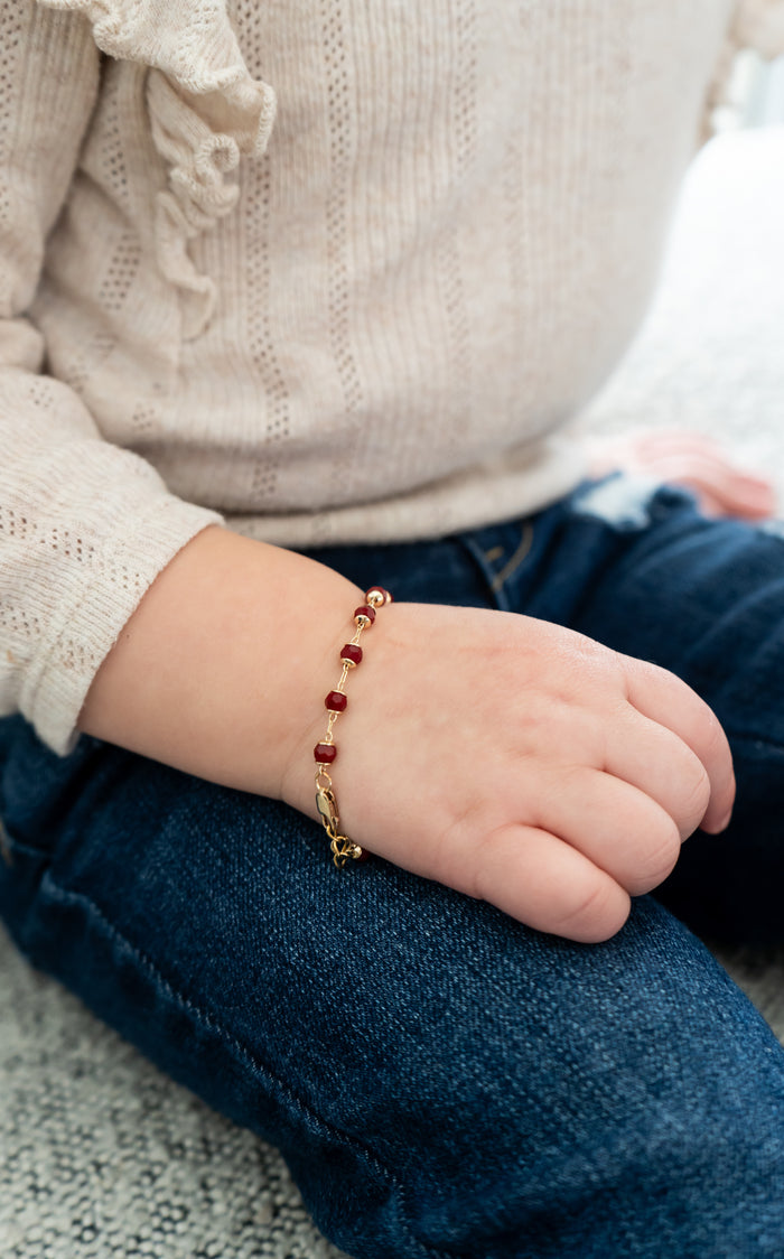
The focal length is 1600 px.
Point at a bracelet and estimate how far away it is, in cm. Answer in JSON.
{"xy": [328, 742], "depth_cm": 24.9}
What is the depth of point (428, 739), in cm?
24.3
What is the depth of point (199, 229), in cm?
26.6
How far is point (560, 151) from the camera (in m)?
0.30
